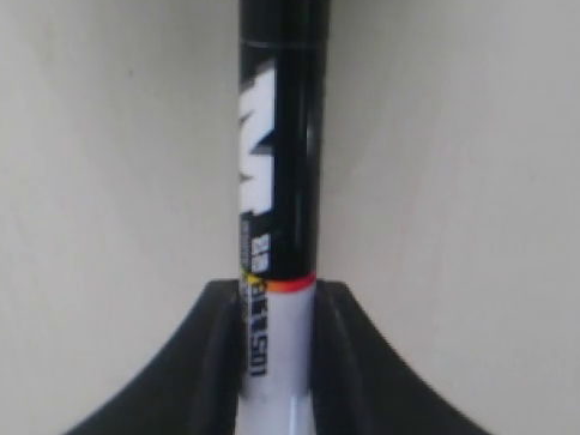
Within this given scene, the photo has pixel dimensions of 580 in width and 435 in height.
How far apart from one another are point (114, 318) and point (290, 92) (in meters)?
0.091

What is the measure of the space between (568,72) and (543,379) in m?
0.076

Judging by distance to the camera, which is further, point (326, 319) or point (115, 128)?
point (115, 128)

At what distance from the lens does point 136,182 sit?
0.438ft

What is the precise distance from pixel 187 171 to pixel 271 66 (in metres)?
0.053

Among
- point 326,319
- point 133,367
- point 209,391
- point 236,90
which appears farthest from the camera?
point 133,367

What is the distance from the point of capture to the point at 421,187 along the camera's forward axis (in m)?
0.130

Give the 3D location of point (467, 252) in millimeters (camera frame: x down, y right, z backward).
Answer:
(8, 40, -137)

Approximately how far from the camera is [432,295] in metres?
0.142

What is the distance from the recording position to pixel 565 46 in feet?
0.376

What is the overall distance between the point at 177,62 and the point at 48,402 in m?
0.102

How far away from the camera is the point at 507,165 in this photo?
0.126 meters

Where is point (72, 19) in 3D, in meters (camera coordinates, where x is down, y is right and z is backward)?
(-0.040, -0.044, -0.117)

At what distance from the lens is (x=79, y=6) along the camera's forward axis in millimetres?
116

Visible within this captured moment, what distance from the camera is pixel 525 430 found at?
15.9 cm

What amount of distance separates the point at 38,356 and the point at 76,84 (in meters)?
0.076

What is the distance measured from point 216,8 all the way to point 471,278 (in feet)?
0.273

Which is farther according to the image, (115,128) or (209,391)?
(115,128)

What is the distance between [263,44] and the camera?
0.271 ft

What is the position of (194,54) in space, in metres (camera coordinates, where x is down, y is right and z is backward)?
(-0.034, -0.020, -0.119)

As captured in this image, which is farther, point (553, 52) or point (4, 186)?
point (4, 186)

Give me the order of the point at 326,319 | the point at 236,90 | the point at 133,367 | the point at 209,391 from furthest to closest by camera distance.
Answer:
the point at 133,367
the point at 236,90
the point at 326,319
the point at 209,391

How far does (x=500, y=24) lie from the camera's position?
0.372ft
